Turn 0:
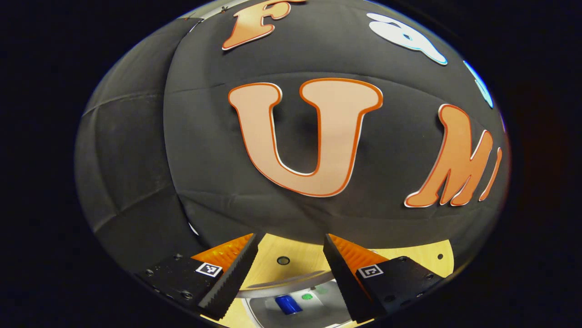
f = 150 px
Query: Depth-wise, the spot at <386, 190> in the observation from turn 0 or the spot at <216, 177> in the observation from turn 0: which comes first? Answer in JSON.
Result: {"estimate": "spot at <386, 190> in the observation from turn 0"}
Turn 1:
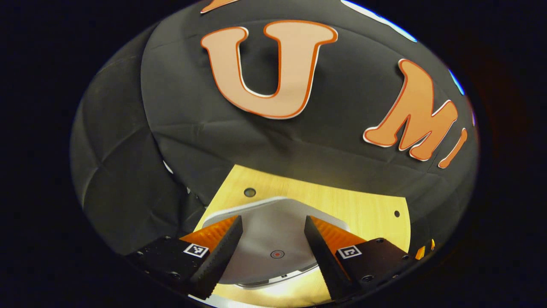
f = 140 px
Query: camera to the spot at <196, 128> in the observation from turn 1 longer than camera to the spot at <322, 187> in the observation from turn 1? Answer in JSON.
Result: {"estimate": false}
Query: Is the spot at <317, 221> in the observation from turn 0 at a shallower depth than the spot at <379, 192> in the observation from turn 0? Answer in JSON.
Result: {"estimate": false}
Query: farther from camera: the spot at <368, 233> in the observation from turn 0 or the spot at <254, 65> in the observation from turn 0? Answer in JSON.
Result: {"estimate": "spot at <368, 233> in the observation from turn 0"}
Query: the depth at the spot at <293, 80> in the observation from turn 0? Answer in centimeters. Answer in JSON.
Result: {"estimate_cm": 27.3}
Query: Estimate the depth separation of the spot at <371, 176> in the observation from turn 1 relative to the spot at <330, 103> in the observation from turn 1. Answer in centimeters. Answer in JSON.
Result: {"estimate_cm": 18.8}
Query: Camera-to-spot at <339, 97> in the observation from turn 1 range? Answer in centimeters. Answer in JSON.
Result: {"estimate_cm": 28.1}
